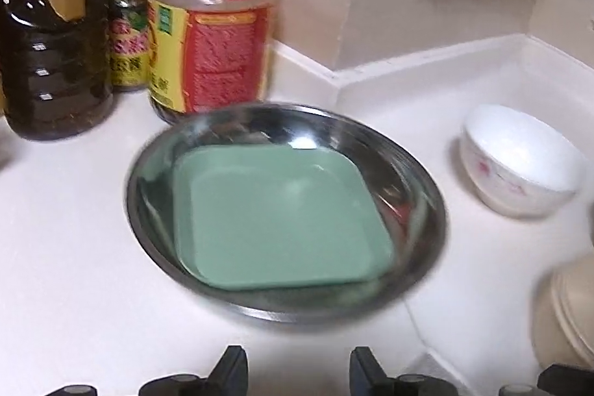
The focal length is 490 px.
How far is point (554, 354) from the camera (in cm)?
28.8
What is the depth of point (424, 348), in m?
0.302
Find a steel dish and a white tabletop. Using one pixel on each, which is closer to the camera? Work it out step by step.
Steel dish: at (417, 191), depth ≈ 34.2 cm
White tabletop: at (21, 282), depth ≈ 29.1 cm
Compare the depths: 29.1 < 34.2
Closer to the camera: white tabletop
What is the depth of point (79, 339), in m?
0.269
